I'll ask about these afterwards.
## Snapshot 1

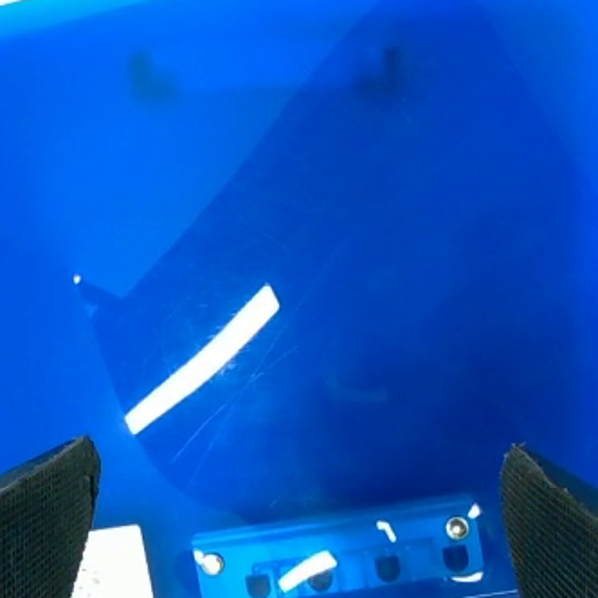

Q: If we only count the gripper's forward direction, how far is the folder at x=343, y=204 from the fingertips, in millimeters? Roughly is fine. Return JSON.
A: {"value_mm": 120}
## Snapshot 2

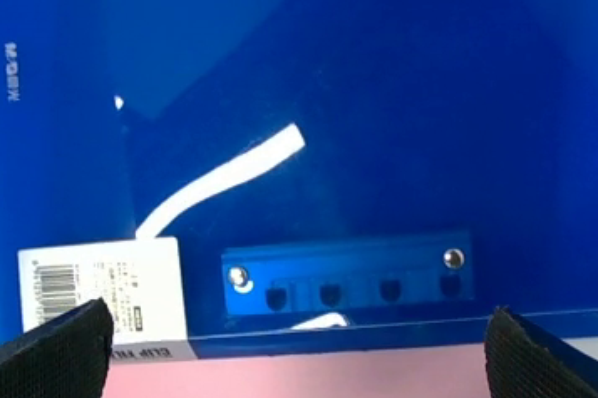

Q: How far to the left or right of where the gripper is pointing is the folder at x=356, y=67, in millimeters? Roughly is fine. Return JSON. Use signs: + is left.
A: {"left_mm": -19}
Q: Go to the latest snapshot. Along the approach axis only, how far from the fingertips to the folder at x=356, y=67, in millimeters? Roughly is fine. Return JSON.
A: {"value_mm": 140}
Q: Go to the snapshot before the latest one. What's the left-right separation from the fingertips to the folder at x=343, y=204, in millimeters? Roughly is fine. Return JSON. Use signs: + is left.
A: {"left_mm": -12}
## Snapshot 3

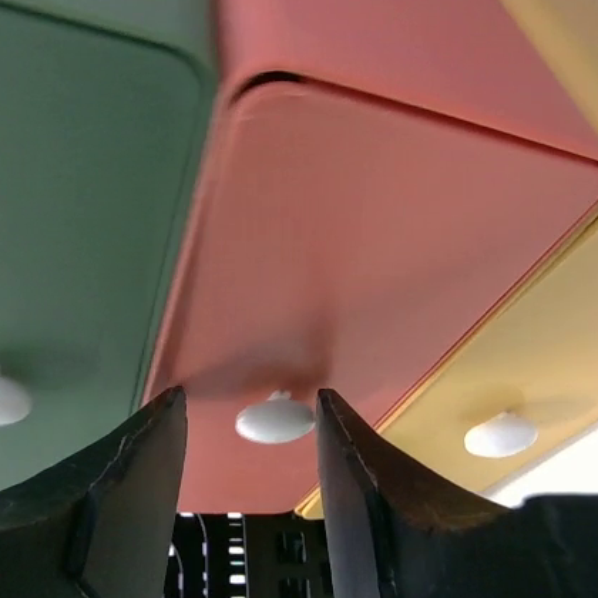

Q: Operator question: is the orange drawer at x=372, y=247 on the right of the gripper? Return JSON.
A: {"value": true}
